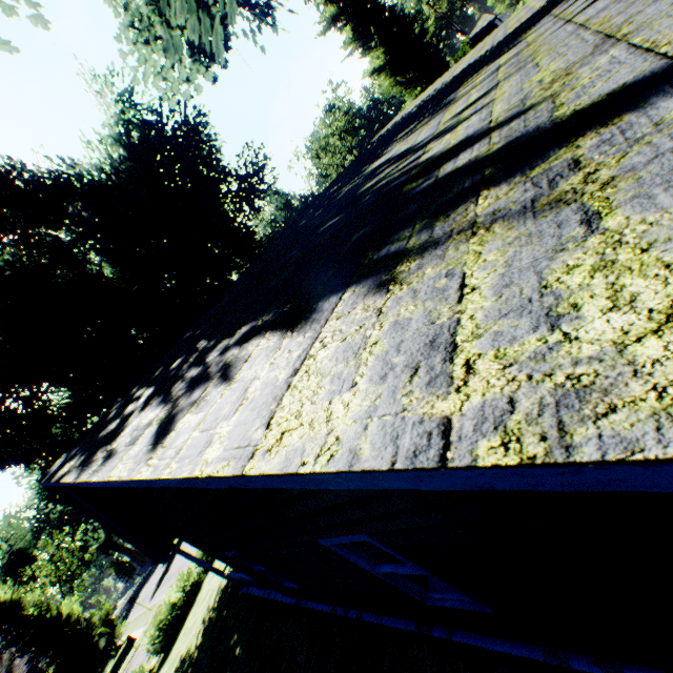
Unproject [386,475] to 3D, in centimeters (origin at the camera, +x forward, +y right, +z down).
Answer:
(74, 11, 31)

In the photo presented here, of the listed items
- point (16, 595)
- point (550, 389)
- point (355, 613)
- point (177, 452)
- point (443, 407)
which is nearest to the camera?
point (550, 389)

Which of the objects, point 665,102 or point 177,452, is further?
point 177,452

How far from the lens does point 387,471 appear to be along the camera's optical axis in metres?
0.73

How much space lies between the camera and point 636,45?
5.25 feet

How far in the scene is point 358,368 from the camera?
1.11 m

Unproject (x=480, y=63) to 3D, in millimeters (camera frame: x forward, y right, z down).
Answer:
(7051, 3008, -5718)

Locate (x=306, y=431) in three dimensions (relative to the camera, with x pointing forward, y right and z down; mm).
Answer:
(1035, -92, 293)

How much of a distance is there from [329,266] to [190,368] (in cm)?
173

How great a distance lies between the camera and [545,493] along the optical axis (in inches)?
65.0

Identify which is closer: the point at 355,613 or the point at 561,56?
the point at 561,56

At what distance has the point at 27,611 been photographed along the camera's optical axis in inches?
1332

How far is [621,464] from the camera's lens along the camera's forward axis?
465 mm

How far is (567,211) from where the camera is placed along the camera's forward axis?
973mm

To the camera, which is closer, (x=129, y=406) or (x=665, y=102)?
(x=665, y=102)

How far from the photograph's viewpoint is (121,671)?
26.5m

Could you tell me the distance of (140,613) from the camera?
38531 mm

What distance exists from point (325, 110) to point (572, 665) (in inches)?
2579

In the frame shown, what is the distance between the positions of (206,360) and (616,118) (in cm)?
297

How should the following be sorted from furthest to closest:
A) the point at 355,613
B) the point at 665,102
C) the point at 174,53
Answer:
the point at 174,53, the point at 355,613, the point at 665,102

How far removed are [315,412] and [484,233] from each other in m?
0.87

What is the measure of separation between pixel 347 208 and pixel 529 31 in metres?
4.49

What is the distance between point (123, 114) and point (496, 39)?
17.3 meters
